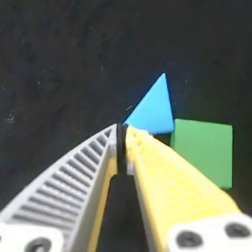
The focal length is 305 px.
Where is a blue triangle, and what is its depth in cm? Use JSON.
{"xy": [154, 107], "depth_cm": 17.2}
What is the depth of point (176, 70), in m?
0.19
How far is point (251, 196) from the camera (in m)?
0.18
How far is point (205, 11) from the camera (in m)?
0.21
